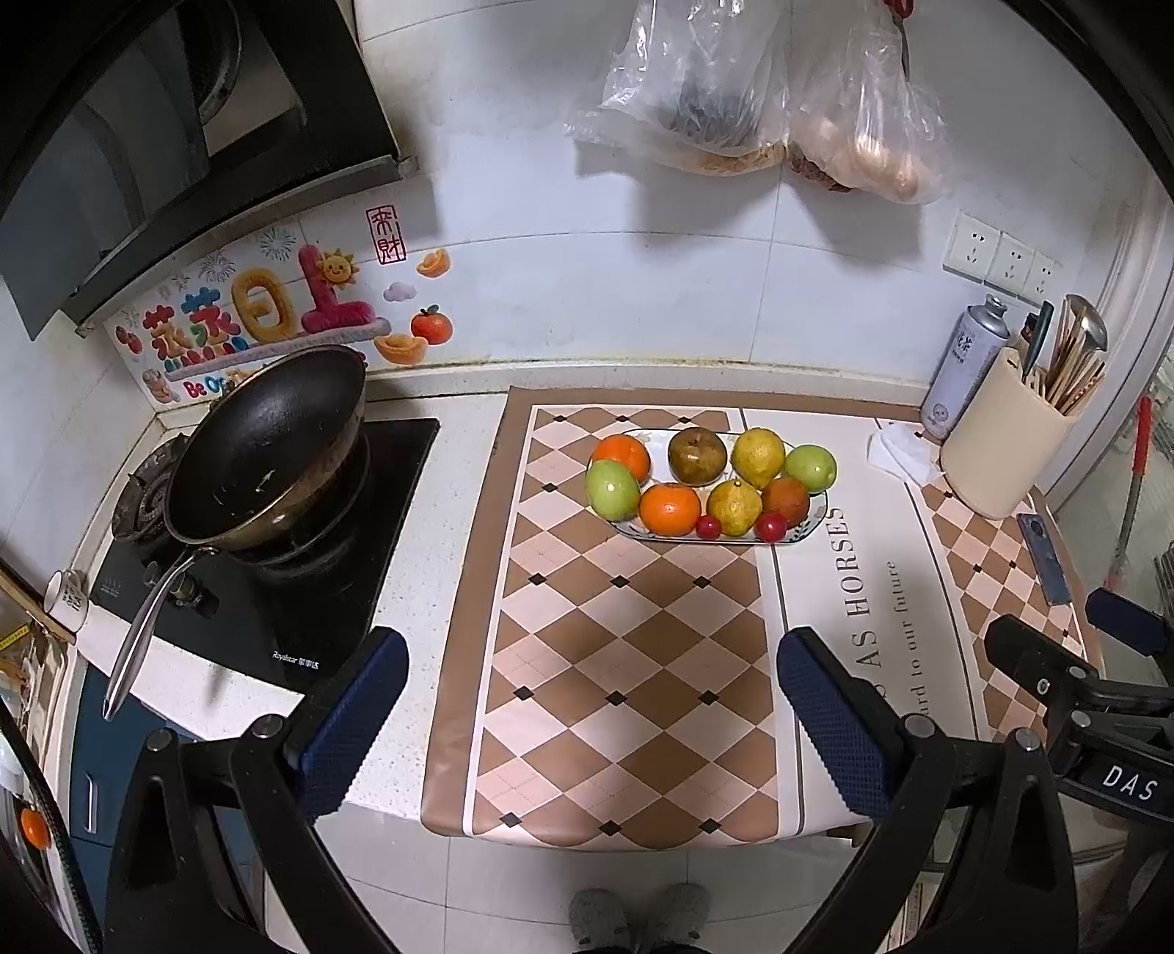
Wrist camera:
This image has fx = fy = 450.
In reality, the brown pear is 64 millimetres wide.
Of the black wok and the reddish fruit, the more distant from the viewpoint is the black wok.
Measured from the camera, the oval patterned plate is 448 millimetres away.
